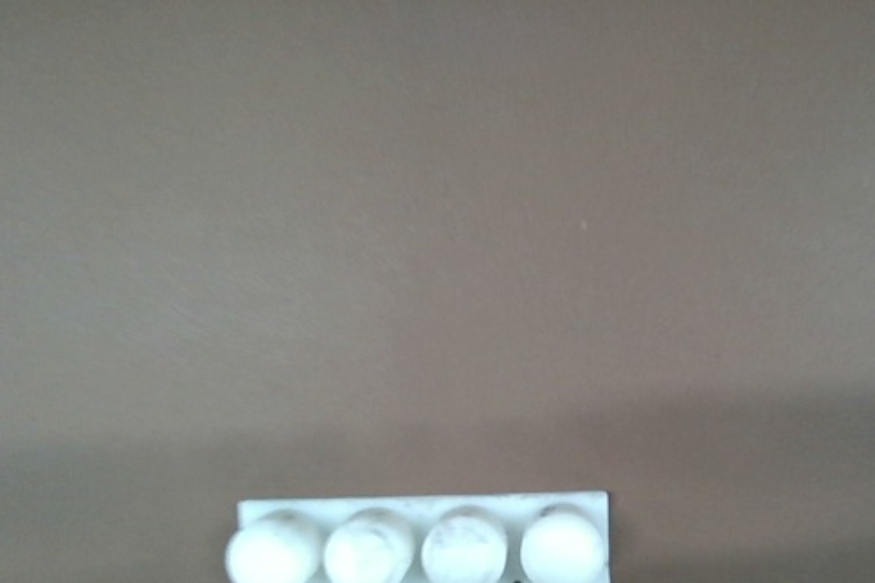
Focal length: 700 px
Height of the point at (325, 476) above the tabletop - 0.0 centimeters
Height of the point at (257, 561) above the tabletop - 2.7 centimeters
